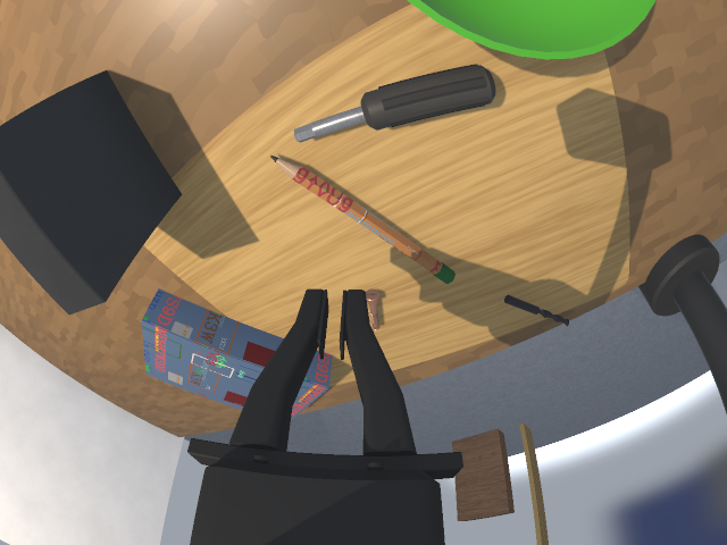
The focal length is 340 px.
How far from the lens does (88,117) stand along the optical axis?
0.119m

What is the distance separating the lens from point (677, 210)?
6.98 inches

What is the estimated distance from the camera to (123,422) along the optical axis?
1.689 ft

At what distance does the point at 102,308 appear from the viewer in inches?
11.23

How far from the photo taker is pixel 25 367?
38.2 cm

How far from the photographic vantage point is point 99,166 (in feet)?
0.418

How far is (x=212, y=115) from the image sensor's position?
157mm

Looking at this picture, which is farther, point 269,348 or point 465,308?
point 269,348

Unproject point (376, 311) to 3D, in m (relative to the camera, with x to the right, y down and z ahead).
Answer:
(0.010, 0.030, 0.252)

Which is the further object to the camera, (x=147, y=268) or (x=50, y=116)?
(x=147, y=268)

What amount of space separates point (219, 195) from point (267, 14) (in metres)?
0.113

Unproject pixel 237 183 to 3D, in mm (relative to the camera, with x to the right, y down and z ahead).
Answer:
(-75, -54, 187)

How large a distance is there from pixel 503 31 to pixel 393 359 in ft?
0.915

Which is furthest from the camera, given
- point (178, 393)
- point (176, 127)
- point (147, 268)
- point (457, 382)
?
point (457, 382)

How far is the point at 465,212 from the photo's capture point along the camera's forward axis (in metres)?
0.197

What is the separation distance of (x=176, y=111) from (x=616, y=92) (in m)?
0.249

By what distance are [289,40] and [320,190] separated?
8.2 centimetres
